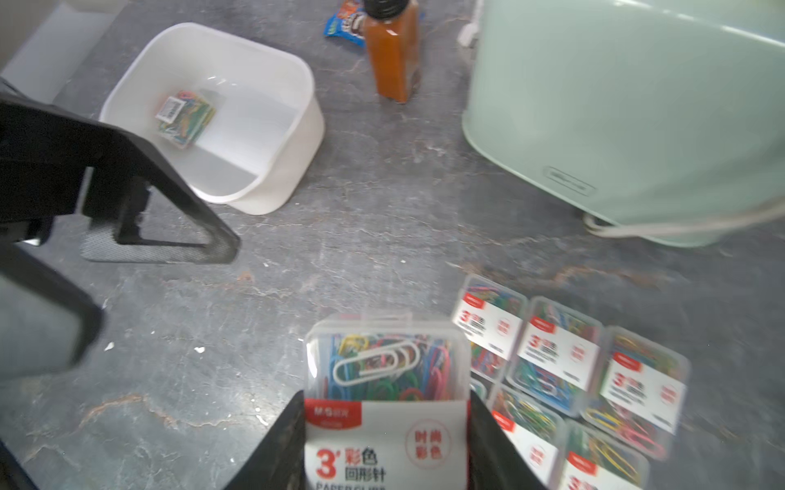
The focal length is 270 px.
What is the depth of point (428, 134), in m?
0.306
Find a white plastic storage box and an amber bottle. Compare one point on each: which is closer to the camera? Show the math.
White plastic storage box: pixel (243, 164), depth ≈ 33.7 cm
Amber bottle: pixel (391, 29), depth ≈ 24.3 cm
Depths: 24.3 < 33.7
Closer to the camera: amber bottle
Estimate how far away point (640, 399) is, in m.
0.192
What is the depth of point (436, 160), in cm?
29.6
